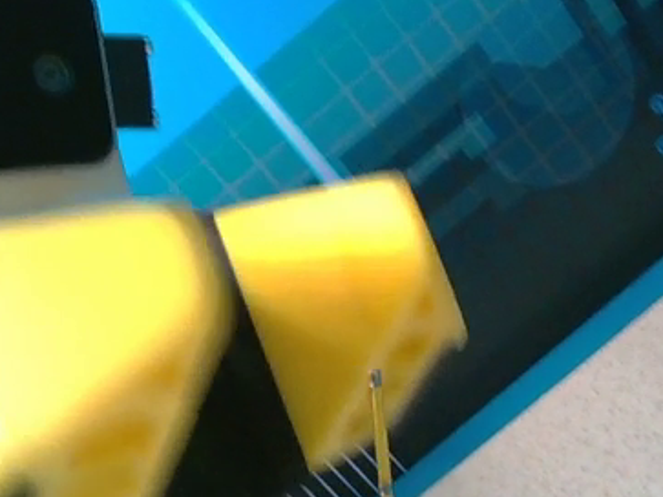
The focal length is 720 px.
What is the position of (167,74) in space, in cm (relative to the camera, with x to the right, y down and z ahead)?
(-15.0, -15.9, 68.5)

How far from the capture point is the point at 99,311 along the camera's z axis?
0.281 ft

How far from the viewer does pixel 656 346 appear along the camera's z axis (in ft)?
2.02

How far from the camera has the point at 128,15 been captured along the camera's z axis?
67.4cm

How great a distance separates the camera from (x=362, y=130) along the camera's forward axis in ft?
2.32

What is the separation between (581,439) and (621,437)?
4.0cm

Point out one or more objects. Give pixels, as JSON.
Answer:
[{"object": "key", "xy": [380, 465]}]

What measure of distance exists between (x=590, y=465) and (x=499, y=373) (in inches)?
8.53

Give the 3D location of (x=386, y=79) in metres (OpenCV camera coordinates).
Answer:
(0.054, -0.162, 0.703)

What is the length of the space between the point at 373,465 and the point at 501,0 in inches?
19.34

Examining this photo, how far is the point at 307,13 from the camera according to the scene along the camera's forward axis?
27.06 inches

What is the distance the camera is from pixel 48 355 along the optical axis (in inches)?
3.34

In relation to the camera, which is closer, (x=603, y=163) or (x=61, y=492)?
(x=61, y=492)

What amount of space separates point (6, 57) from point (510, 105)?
0.62m

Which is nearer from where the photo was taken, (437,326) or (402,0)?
(437,326)

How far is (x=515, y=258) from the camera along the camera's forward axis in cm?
74.0

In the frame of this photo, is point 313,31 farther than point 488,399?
No

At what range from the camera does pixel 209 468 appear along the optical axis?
0.494 ft
